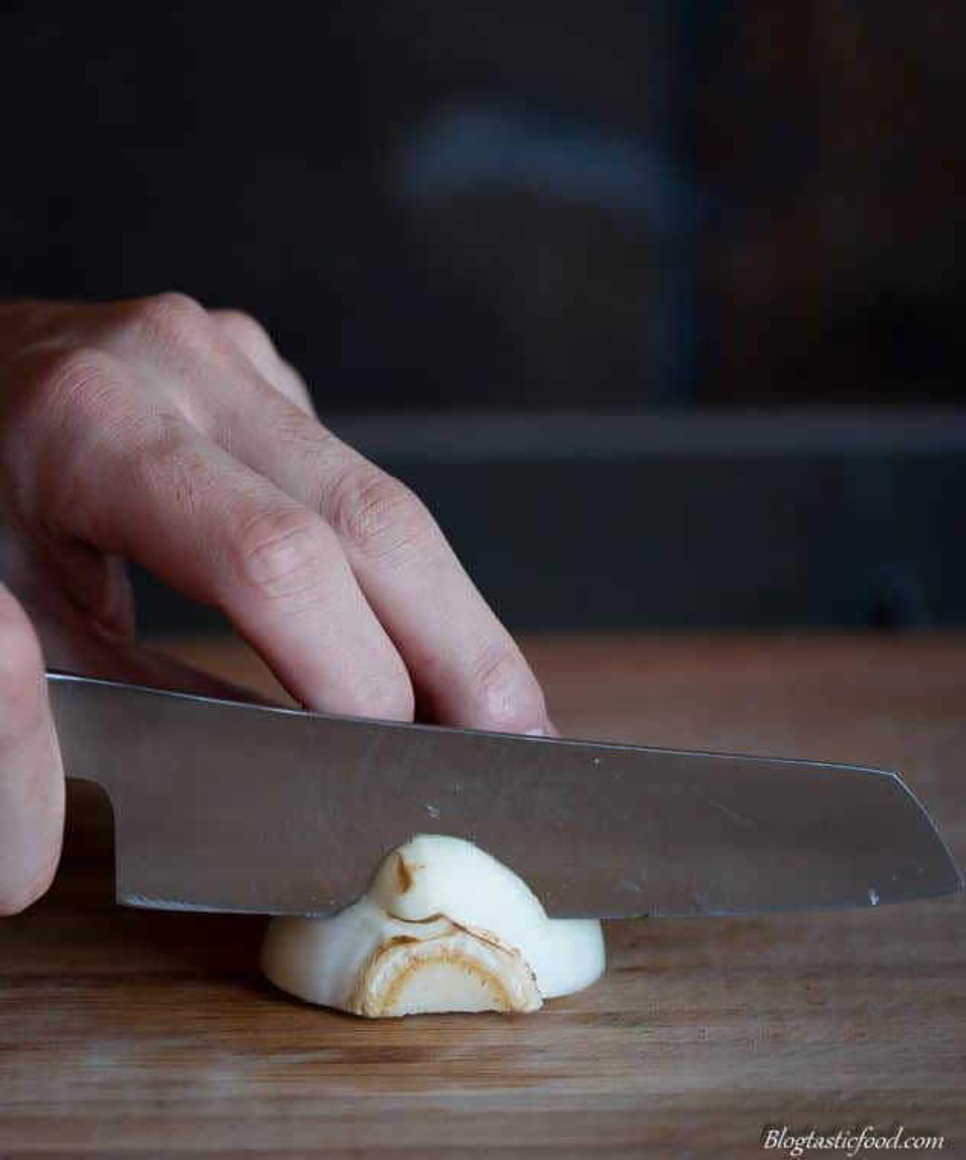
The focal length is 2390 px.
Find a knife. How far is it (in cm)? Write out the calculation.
Location: (488, 793)
Endpoints: (66, 769), (953, 861)
Apparent size = √((953 - 66)² + (861 - 769)²) = 892 px
Actual size ≈ 16.5 cm
Distance from the camera = focal length · actual size / apparent size = 2390 · 16.5 / 892 = 44.2 cm
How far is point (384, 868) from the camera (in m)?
0.440
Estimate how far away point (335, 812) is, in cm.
44.2
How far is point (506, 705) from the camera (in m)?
0.453
